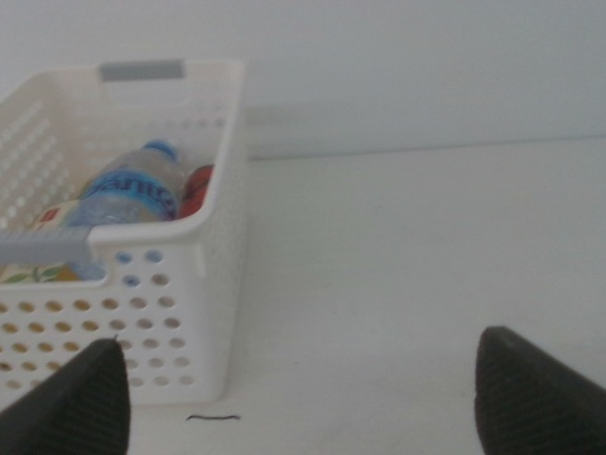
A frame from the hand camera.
Input: Guess how far the spot at (168, 103) is from the lens. I need it in millimetres.
Output: 495 millimeters.
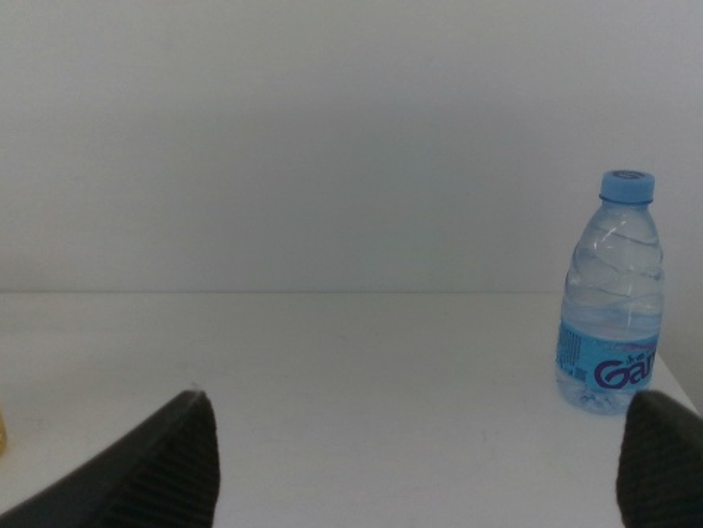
Input: Guess how far the spot at (636, 272) is from the lens. I need it in millimetres.
Output: 424 millimeters.
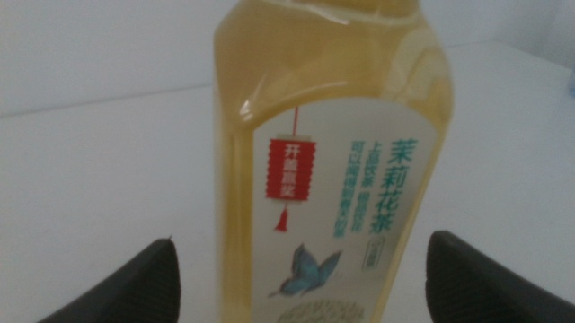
Input: Guess how far the spot at (61, 161) is from the lens. I need it in millimetres.
Output: 266 millimeters.
